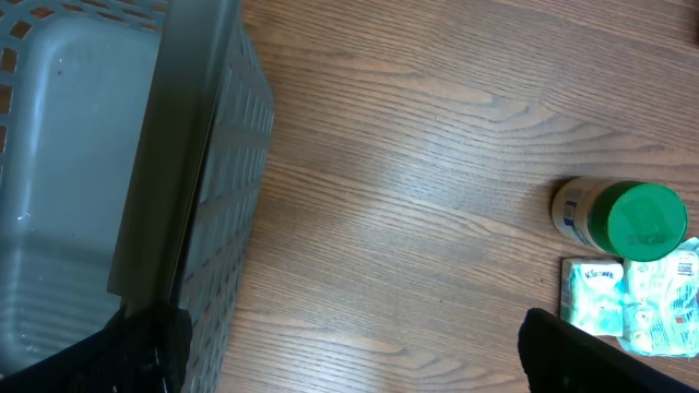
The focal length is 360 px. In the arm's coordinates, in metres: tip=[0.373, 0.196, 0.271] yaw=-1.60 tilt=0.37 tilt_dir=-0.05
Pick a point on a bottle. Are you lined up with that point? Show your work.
Bottle: at (623, 216)
Going straight down, the gripper lands at: (348, 206)
Gap right in the picture ~ 0.223 m
Gap up in the picture ~ 0.004 m
Picture right, in the arm's axes = (cos(yaw), sin(yaw)) = (cos(-1.60), sin(-1.60)) = (-0.029, -1.000)
Picture up, in the arm's axes = (-sin(yaw), cos(yaw)) = (1.000, -0.029)
Move = gap right * picture right + gap up * picture up = 0.223 * (-0.029, -1.000) + 0.004 * (1.000, -0.029) = (-0.002, -0.223) m
Goal = tip + move = (0.373, 0.196) + (-0.002, -0.223) = (0.371, -0.027) m
Length of the move = sqrt((-0.002)**2 + (-0.223)**2) = 0.223 m
Lined up (within 0.02 m)? 0.223 >= 0.02, so no
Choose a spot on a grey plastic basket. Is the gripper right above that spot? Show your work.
Grey plastic basket: at (107, 98)
Going straight down, the gripper lands at: (348, 206)
Gap right in the picture ~ -0.241 m
Gap up in the picture ~ 0.107 m
Picture right, in the arm's axes = (cos(yaw), sin(yaw)) = (cos(-1.60), sin(-1.60)) = (-0.029, -1.000)
Picture up, in the arm's axes = (-sin(yaw), cos(yaw)) = (1.000, -0.029)
Move = gap right * picture right + gap up * picture up = -0.241 * (-0.029, -1.000) + 0.107 * (1.000, -0.029) = (0.114, 0.238) m
Goal = tip + move = (0.373, 0.196) + (0.114, 0.238) = (0.487, 0.434) m
Length of the move = sqrt(0.114**2 + 0.238**2) = 0.264 m
Lined up (within 0.02 m)? 0.264 >= 0.02, so no
